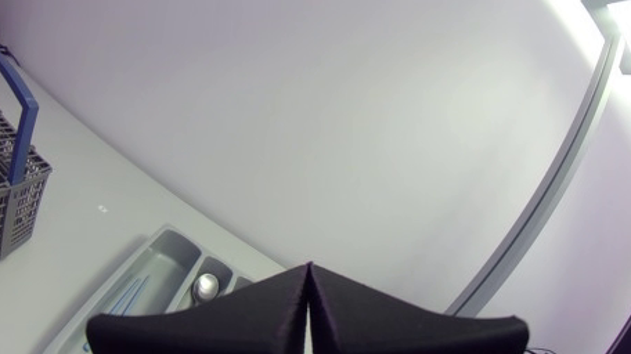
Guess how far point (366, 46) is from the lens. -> Roughly 74.0 cm
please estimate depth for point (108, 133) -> Roughly 72.6 cm
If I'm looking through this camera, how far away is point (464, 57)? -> Roughly 76.3 cm
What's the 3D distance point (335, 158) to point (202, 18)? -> Roughly 50.0 cm
